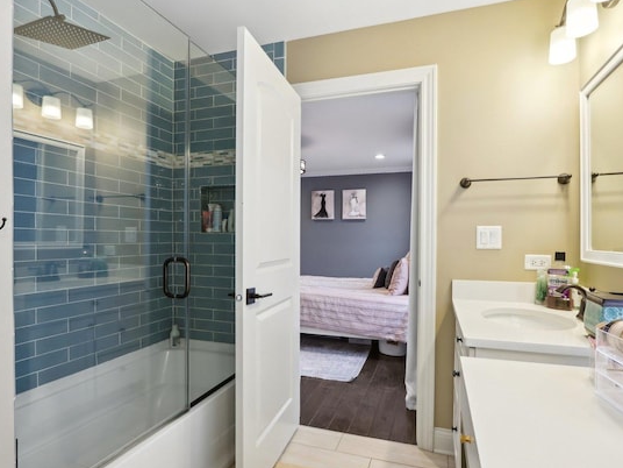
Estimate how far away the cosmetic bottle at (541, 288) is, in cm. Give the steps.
Edges: (542, 268), (540, 304)
Real size ~ 18.1 cm
Apparent size = sqrt((542 - 540)**2 + (304 - 268)**2) = 36 px
Focal length ~ 330 px
Distance = focal length * real size / apparent size = 330 * 18.1 / 36 = 165.9 cm
